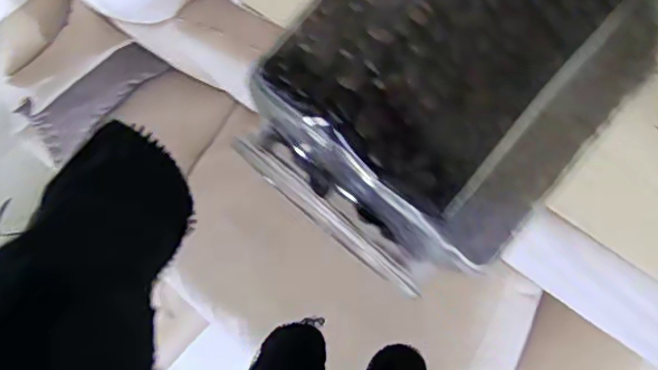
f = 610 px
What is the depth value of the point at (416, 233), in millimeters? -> 194 mm
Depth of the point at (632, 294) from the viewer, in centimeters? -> 48.0 cm
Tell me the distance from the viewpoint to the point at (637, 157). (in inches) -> 13.0 in
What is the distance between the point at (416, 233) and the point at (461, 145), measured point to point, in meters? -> 0.031 m
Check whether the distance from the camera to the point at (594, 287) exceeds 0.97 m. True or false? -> False
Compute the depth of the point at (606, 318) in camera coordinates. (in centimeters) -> 48.1 cm
